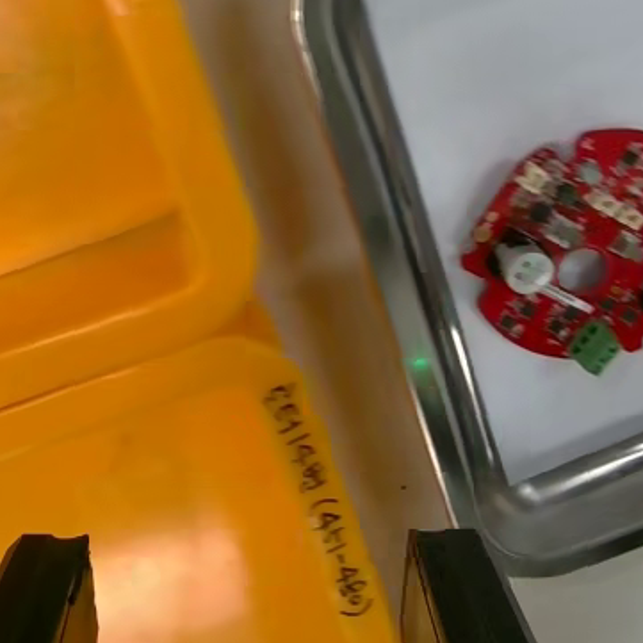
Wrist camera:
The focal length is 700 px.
Give your best guess for how wide the green connector block at <595, 344> is.
1.5 centimetres
Please estimate how far the circuit board at <640, 211> lies from the green connector block at <595, 344>.
5.3 centimetres
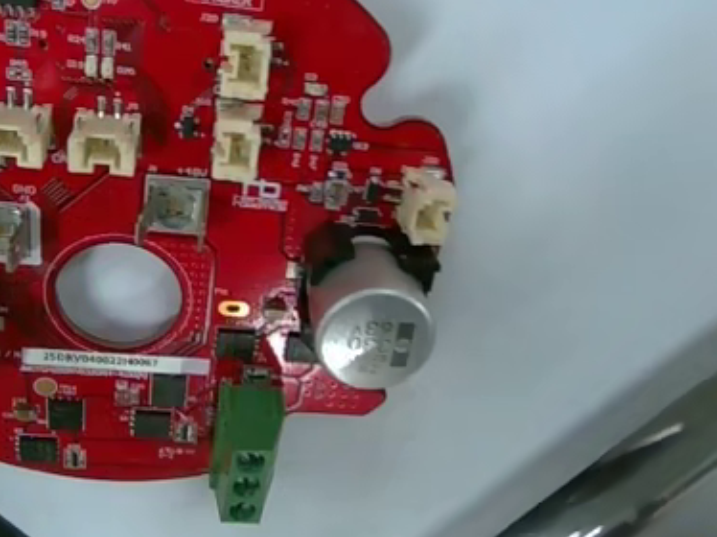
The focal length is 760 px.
Please estimate how far the green connector block at <248, 430> lies from the circuit board at <209, 100>.
4.9 centimetres
